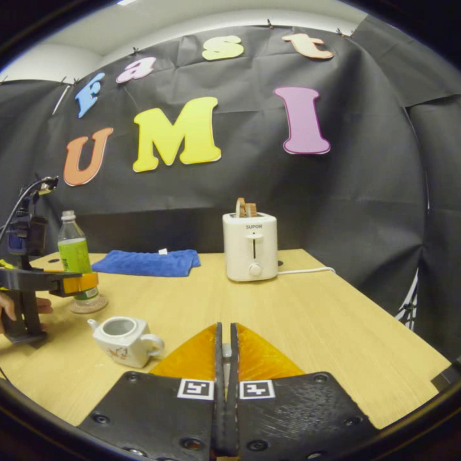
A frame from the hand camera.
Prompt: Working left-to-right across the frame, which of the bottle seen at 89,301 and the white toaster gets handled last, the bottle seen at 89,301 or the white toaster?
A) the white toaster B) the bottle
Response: A)

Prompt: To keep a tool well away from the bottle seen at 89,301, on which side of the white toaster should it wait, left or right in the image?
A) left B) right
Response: B)

